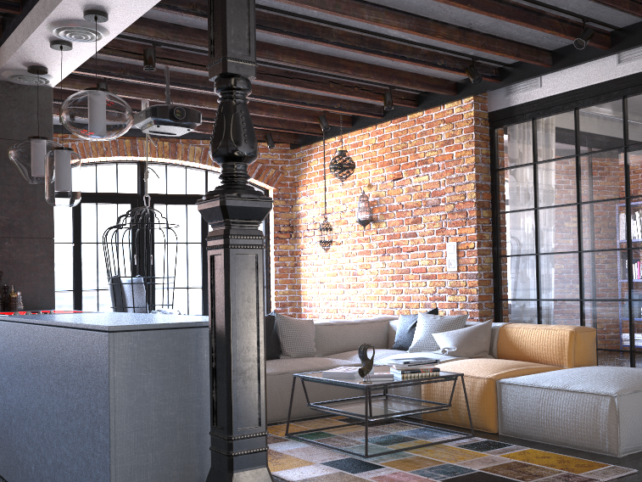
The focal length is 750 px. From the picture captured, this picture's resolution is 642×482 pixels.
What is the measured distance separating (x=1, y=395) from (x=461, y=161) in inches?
164

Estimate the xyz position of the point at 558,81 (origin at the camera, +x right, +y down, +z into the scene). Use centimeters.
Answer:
(188, -127, 592)

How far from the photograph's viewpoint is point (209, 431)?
2791 mm

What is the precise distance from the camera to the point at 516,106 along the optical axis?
20.6ft

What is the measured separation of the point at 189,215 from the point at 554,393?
1683 inches

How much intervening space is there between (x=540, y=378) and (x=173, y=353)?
8.63 feet

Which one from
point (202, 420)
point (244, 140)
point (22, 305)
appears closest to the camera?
point (244, 140)

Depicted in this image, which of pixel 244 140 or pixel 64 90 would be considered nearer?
pixel 244 140

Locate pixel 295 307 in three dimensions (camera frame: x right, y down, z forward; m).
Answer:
(-0.29, 0.78, 8.78)

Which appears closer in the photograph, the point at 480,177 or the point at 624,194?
the point at 624,194

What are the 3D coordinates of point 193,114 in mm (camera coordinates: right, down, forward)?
(-949, -941, 5733)

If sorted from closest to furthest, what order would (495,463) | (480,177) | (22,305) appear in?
(495,463)
(22,305)
(480,177)

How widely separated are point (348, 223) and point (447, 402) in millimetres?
3260

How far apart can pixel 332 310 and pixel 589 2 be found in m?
4.37

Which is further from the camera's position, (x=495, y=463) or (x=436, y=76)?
(x=436, y=76)

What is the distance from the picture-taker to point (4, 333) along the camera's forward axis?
3.91m

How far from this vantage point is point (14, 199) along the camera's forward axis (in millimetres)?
5297

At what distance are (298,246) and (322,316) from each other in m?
0.93

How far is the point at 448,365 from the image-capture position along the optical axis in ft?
17.1

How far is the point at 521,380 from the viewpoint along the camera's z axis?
4.57 metres

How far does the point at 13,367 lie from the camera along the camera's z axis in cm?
374

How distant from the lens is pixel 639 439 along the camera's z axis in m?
4.05

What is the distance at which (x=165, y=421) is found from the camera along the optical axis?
2700 mm
